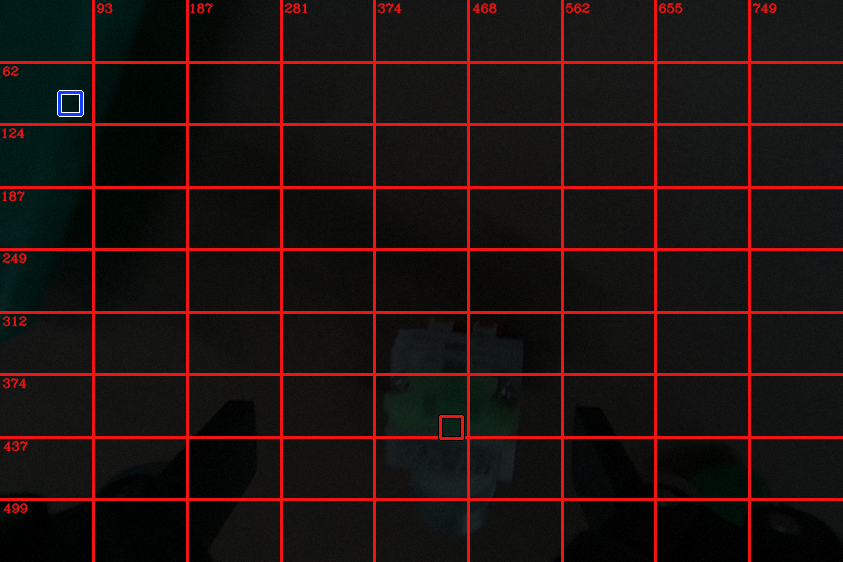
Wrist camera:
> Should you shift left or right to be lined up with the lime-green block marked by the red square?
right
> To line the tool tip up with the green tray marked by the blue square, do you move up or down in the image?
up
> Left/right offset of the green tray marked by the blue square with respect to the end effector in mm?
left by 78 mm
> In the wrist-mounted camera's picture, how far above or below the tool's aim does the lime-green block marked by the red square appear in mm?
up by 11 mm
